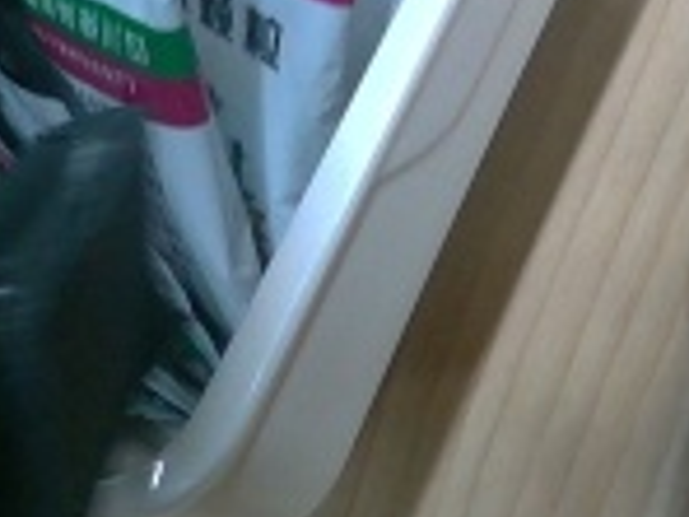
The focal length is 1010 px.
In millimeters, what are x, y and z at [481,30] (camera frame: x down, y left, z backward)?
(-26, -15, -112)

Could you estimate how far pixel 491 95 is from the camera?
0.119 meters

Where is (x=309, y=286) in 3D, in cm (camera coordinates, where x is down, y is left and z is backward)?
(0.3, 0.4, -10.3)

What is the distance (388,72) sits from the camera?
0.106 metres

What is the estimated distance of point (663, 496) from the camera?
5.36 inches

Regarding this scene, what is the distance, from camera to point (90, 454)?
8.2cm

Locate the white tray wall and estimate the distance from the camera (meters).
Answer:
[449, 95], 0.111 meters

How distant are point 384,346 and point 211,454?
0.028 metres

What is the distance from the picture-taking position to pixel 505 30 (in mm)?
116

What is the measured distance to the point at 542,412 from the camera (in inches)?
5.91

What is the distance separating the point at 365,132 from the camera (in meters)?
0.105

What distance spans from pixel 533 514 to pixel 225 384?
0.066 m

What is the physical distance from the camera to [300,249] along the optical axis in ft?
0.342

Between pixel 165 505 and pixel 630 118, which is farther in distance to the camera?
pixel 630 118

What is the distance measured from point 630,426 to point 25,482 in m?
0.092

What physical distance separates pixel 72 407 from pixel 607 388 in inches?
3.52
